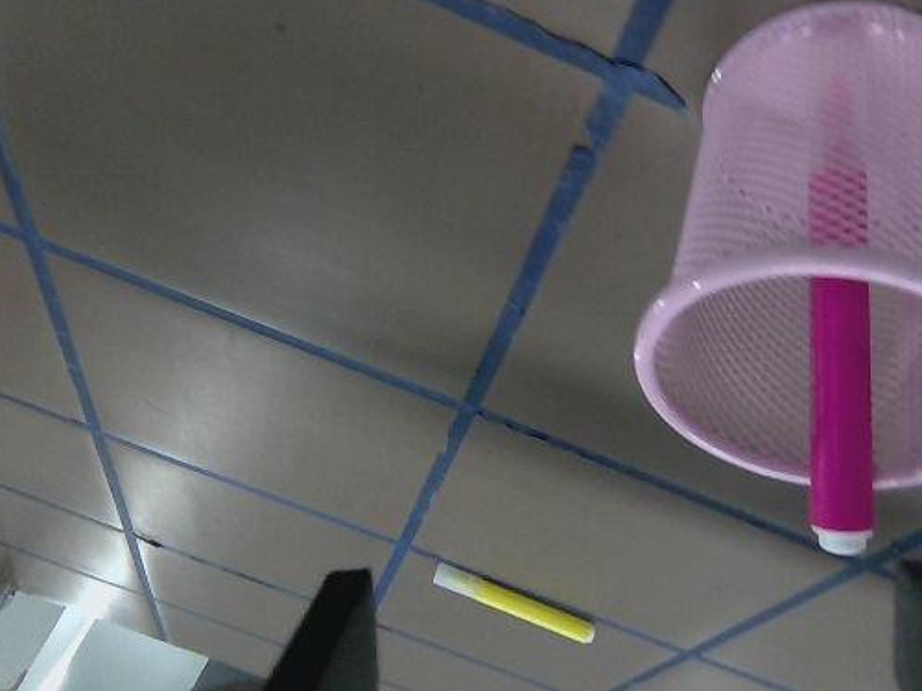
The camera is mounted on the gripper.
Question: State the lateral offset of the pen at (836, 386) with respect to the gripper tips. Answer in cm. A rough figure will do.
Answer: Approximately 5 cm to the right.

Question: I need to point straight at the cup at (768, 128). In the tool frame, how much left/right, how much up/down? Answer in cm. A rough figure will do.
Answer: Go 4 cm to the right and 9 cm up.

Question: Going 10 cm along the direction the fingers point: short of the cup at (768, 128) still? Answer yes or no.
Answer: No

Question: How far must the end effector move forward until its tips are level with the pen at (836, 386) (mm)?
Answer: That'd be 51 mm.

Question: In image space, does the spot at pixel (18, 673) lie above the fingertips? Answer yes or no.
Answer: No.

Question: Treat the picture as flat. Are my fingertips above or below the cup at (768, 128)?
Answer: In the picture, the fingertips are below the cup at (768, 128).

